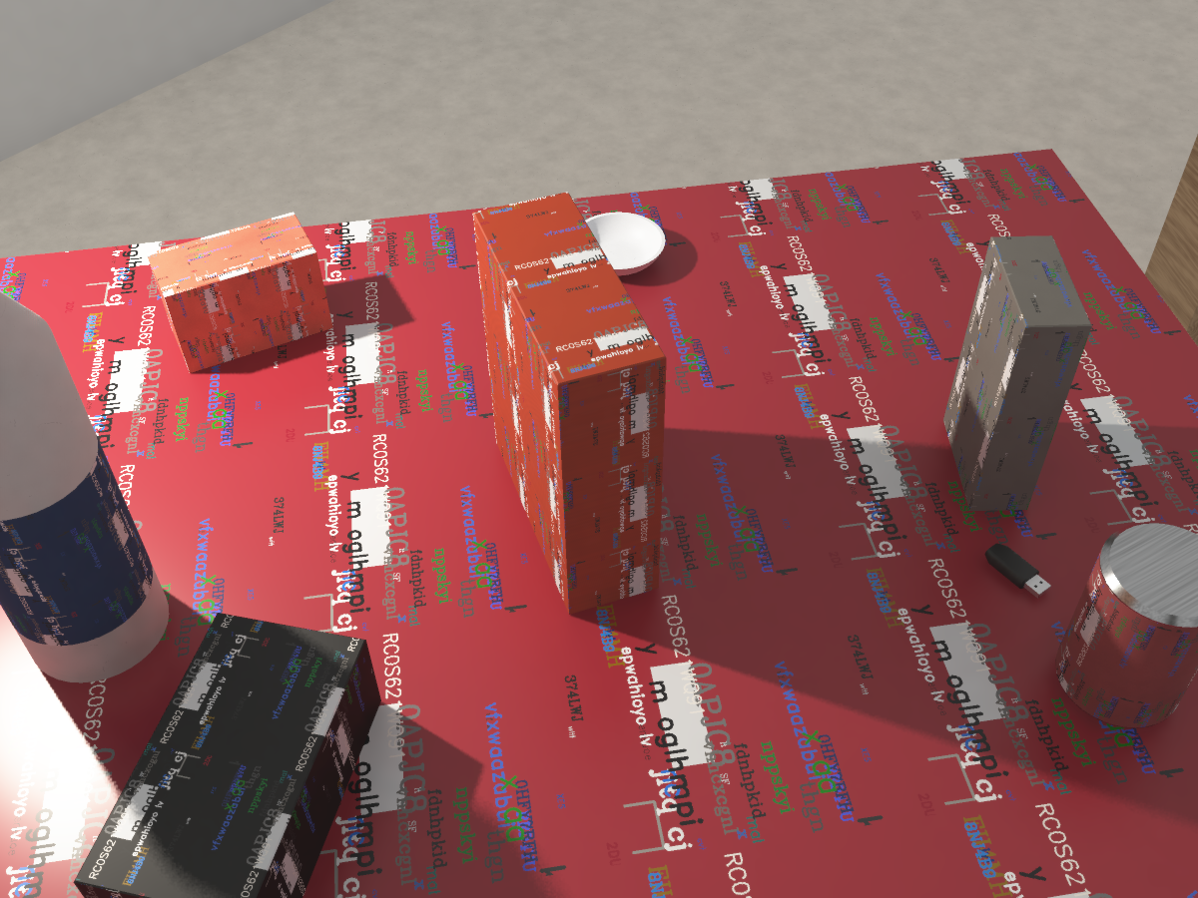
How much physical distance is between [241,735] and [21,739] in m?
0.172

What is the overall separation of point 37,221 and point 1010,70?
2305mm

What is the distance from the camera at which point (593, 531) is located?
0.768 meters

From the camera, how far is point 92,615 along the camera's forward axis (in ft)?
2.457

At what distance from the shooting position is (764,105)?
301.5cm

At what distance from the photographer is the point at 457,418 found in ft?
3.105

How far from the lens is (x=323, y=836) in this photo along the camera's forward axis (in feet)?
2.325

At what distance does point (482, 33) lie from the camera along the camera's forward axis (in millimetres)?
3274

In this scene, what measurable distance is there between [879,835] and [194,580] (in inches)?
18.37

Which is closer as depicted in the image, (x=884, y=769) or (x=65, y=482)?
(x=65, y=482)

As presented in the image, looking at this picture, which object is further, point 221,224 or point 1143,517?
point 221,224

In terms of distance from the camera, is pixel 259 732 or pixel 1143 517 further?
pixel 1143 517

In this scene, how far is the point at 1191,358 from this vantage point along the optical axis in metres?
0.982

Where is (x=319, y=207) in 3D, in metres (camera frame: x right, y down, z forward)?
(-0.608, -0.528, 2.751)

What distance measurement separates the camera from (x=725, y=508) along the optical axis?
2.891ft

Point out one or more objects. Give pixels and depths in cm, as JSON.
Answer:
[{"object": "can", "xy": [1134, 628], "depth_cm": 69.3}, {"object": "bowl", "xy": [627, 240], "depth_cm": 108.7}]

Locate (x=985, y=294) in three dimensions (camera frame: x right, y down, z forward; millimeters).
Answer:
(254, -101, 829)

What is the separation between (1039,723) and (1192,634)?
0.115m
